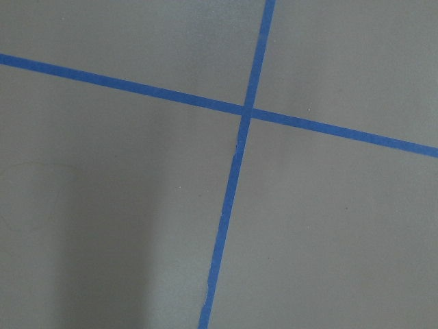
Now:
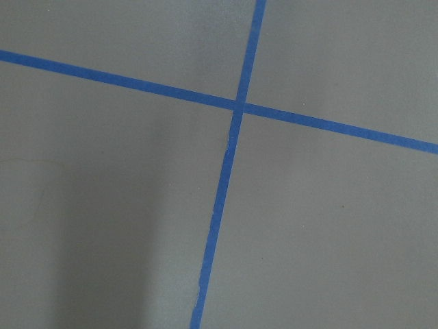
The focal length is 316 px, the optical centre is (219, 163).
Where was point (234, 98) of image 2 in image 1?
[242, 103]
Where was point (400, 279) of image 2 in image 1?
[401, 279]
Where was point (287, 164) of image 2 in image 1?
[292, 168]
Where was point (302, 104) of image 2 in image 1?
[308, 109]
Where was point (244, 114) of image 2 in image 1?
[252, 119]
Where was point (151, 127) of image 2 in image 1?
[162, 131]
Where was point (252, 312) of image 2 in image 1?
[259, 310]
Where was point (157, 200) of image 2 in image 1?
[168, 202]
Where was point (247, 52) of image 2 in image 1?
[255, 59]
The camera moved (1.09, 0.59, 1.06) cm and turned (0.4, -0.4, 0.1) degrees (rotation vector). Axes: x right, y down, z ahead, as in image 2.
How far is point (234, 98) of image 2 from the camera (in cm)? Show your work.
In image 1: (242, 103)
Lens distortion: small
Corrected for the turn = (242, 103) rotated by (-0.4, 0.4, -0.1) degrees = (244, 105)
Shift in x = 244 − 234 = 10 px
Pixels from centre = 244 − 219 = 25 px
Depth = (focal length × move right − pixels from centre × move ahead) / shift = (316 × 1.09 − 25 × 1.06) / 10 = (344.44 − 26.5) / 10 = 317.94 / 10 = 31.8 cm
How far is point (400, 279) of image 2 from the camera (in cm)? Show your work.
In image 1: (401, 279)
Lens distortion: small
Corrected for the turn = (401, 279) rotated by (-0.4, 0.4, -0.1) degrees = (405, 282)
Shift in x = 405 − 400 = 5 px, too small to triangulate
Depth by eye ≈ 33.7 cm
